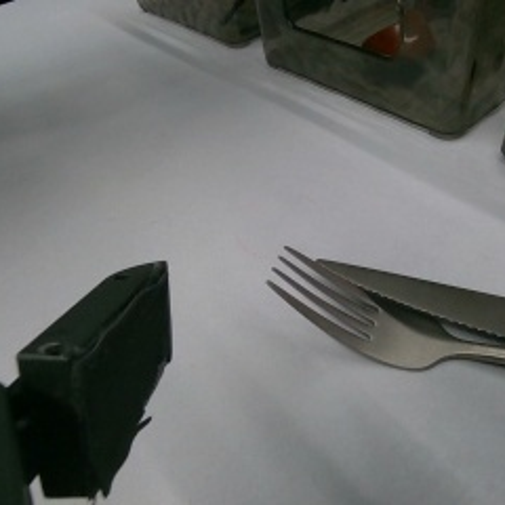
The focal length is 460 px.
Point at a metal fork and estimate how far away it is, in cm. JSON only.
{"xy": [386, 331], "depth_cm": 15.5}
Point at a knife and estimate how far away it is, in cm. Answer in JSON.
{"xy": [485, 312], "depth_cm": 15.1}
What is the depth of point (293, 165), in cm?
22.7
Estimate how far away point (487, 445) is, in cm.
13.0
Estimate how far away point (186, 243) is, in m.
0.200
